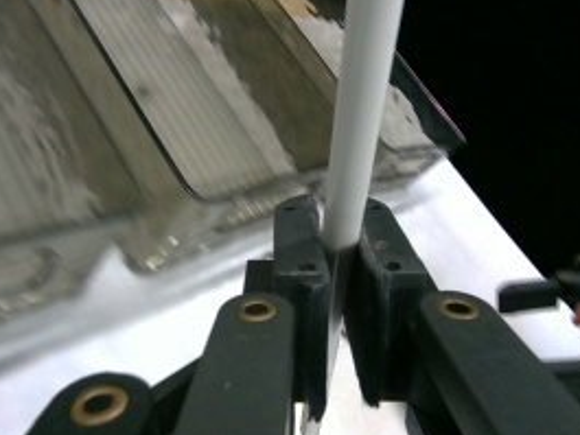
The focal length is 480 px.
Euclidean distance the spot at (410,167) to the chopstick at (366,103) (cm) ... 37
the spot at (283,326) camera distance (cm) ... 7
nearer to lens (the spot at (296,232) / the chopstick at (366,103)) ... chopstick at (366,103)
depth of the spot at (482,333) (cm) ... 6
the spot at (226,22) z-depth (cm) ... 40
